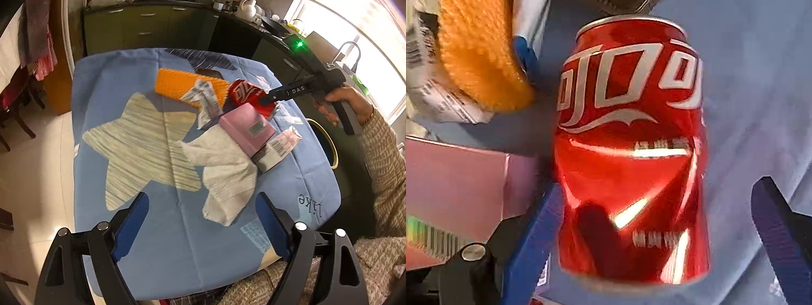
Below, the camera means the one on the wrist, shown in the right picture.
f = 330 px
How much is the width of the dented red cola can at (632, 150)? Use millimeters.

60 mm

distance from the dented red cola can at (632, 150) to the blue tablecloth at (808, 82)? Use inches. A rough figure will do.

4 in

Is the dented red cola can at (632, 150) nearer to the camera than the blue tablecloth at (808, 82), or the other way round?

the dented red cola can

